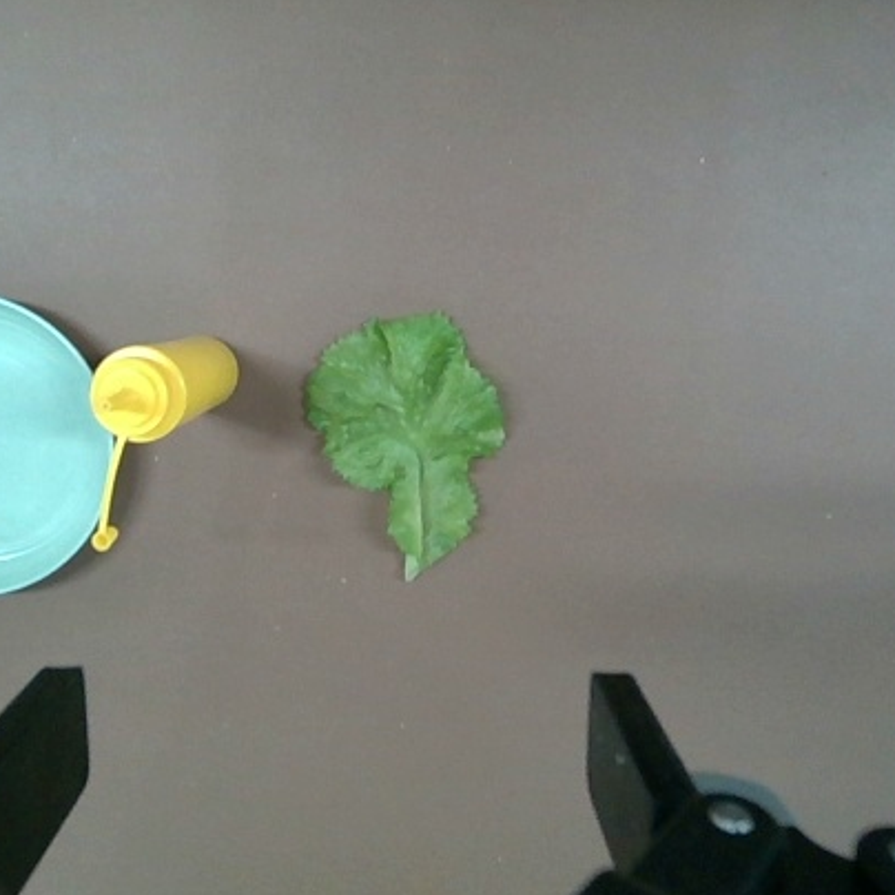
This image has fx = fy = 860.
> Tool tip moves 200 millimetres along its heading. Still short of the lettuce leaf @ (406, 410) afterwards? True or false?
True
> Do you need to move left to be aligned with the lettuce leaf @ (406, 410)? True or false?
False
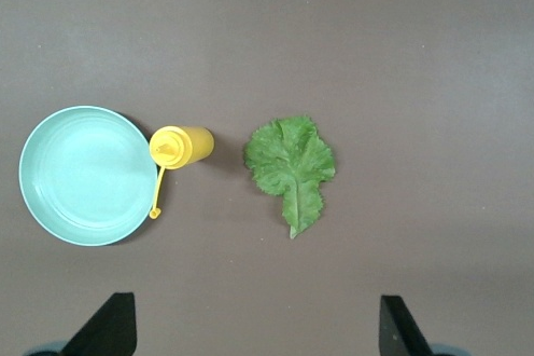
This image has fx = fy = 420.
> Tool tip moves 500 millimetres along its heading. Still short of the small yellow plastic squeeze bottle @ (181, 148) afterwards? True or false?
False
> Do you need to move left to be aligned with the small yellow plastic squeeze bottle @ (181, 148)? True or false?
True
